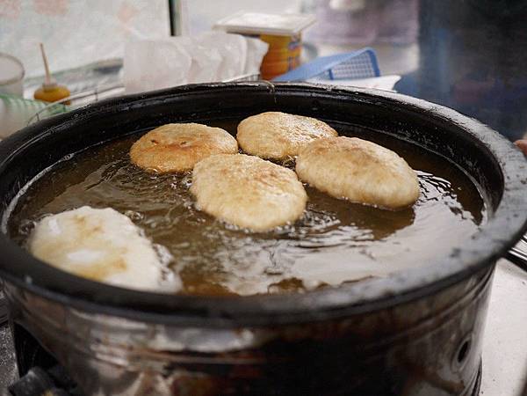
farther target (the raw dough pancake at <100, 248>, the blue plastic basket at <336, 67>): blue plastic basket
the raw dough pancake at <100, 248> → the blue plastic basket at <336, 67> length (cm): 71.9
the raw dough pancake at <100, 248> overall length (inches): 4.8
